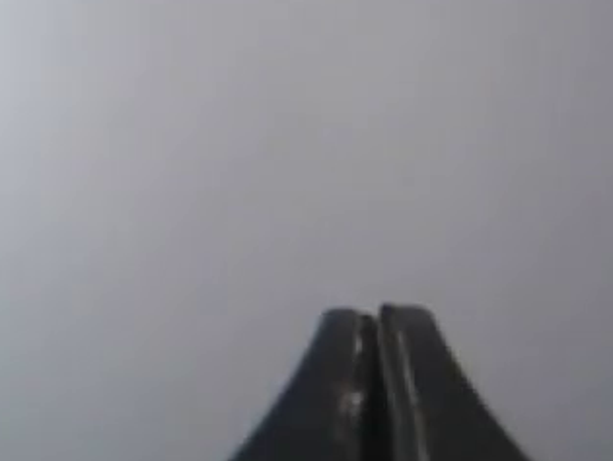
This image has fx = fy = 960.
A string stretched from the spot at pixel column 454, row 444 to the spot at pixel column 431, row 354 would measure 0.8 in.
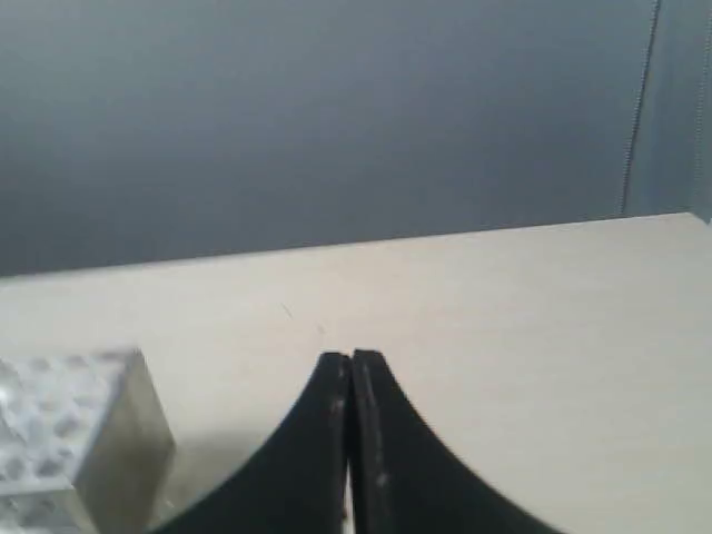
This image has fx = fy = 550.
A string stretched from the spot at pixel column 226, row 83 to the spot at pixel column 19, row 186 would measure 17.1 in.
